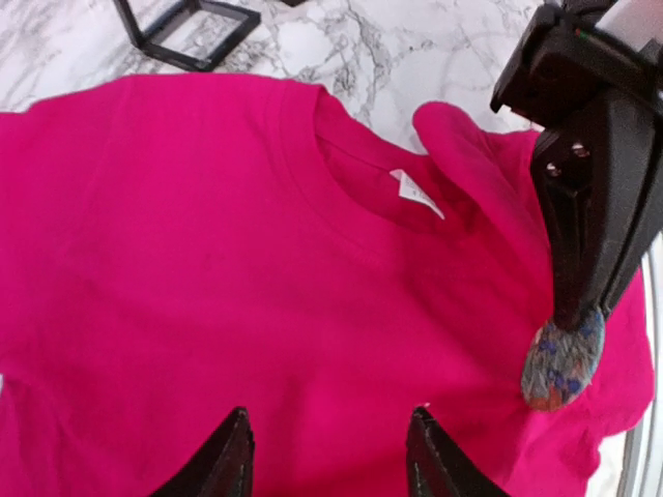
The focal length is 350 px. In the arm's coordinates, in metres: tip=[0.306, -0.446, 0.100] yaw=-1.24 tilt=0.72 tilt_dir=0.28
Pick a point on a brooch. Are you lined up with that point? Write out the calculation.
Brooch: pixel (563, 363)
Spot straight below the gripper: (323, 392)
Gap right in the picture ≈ 0.076 m
Gap up in the picture ≈ 0.013 m
Picture right, in the arm's axes = (cos(yaw), sin(yaw)) = (cos(-1.24), sin(-1.24)) = (0.325, -0.946)
Picture up, in the arm's axes = (-sin(yaw), cos(yaw)) = (0.946, 0.325)
Move = gap right × picture right + gap up × picture up = 0.076 × (0.325, -0.946) + 0.013 × (0.946, 0.325) = (0.037, -0.068) m
New position = tip + move = (0.306, -0.446) + (0.037, -0.068) = (0.343, -0.514) m
Distance to move = √(0.037² + (-0.068)²) = 0.077 m
Lined up (within 0.02 m)? 0.077 ≥ 0.02, so no
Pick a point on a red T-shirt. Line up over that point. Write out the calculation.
Red T-shirt: pixel (207, 259)
Spot straight below the gripper: (323, 392)
Gap right in the picture ≈ -0.062 m
Gap up in the picture ≈ 0.067 m
Picture right, in the arm's axes = (cos(yaw), sin(yaw)) = (cos(-1.24), sin(-1.24)) = (0.325, -0.946)
Picture up, in the arm's axes = (-sin(yaw), cos(yaw)) = (0.946, 0.325)
Move = gap right × picture right + gap up × picture up = -0.062 × (0.325, -0.946) + 0.067 × (0.946, 0.325) = (0.043, 0.080) m
New position = tip + move = (0.306, -0.446) + (0.043, 0.080) = (0.349, -0.366) m
Distance to move = √(0.043² + 0.080²) = 0.091 m
Lined up before moving (within 0.02 m)? 0.091 ≥ 0.02, so no
